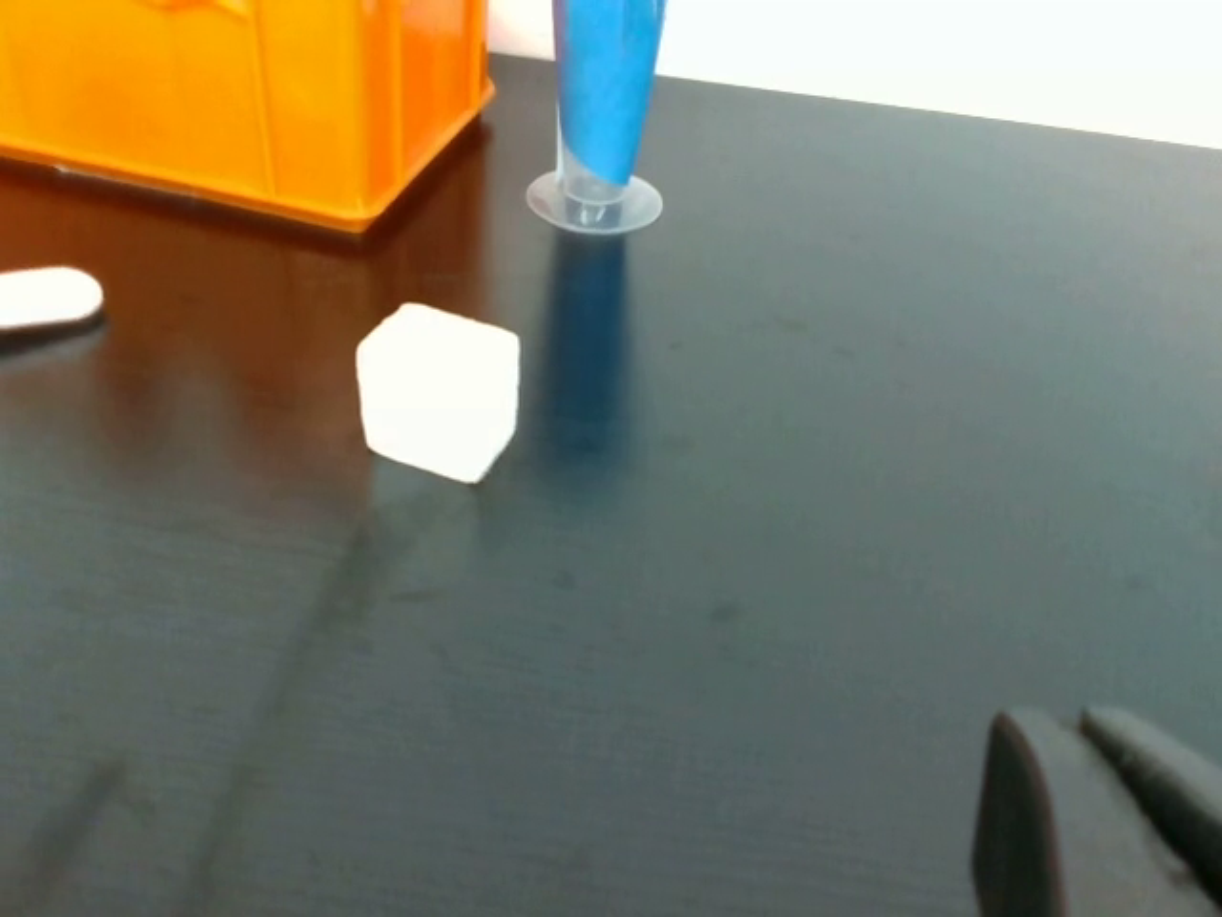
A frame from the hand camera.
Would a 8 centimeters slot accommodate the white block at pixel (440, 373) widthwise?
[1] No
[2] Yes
[2]
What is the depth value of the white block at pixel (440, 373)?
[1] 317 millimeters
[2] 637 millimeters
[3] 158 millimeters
[1]
